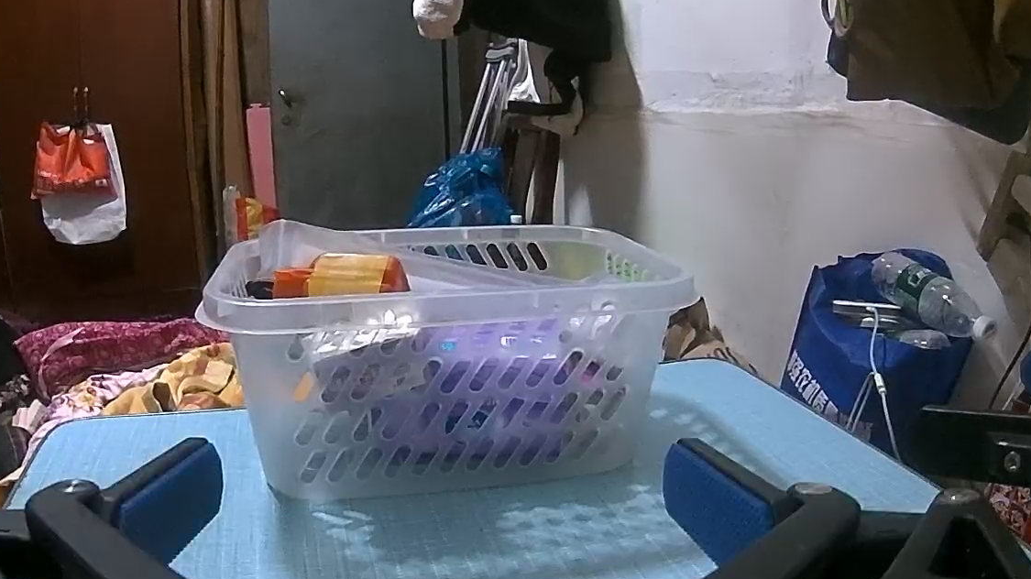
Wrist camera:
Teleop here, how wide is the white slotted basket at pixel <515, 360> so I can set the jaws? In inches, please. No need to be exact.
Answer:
10 inches.
